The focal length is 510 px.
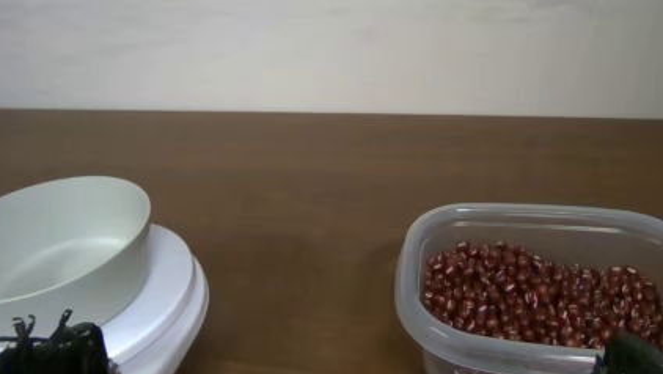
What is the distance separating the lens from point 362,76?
60.9cm

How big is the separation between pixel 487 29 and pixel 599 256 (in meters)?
0.34

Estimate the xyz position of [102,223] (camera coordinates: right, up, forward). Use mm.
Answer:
(-154, -25, 353)

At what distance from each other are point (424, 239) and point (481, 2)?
354mm

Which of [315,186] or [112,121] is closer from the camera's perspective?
[315,186]

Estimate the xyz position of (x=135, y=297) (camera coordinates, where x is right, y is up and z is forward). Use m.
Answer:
(-0.117, -0.066, 0.314)

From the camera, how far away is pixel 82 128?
65.2 cm

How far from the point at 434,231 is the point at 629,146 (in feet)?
1.11

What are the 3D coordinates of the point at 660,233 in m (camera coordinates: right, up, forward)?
(0.183, -0.026, 0.274)

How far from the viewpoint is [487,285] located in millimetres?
276

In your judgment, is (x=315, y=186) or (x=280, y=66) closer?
(x=315, y=186)

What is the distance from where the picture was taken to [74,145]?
0.61 meters

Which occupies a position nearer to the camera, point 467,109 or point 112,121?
point 467,109

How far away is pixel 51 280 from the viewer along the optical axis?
333 millimetres

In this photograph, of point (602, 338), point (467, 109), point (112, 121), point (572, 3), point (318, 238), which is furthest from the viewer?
point (112, 121)

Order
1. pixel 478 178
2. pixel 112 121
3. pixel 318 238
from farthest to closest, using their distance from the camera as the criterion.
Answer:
pixel 112 121
pixel 478 178
pixel 318 238

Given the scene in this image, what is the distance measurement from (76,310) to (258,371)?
0.349 ft

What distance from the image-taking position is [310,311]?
0.35 metres

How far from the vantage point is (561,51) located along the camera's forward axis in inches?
21.56

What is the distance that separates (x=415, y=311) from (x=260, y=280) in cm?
16.7

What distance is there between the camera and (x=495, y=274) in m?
0.28

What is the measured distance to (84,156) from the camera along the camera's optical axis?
57.9cm

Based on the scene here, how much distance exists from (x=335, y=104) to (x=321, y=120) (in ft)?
0.10
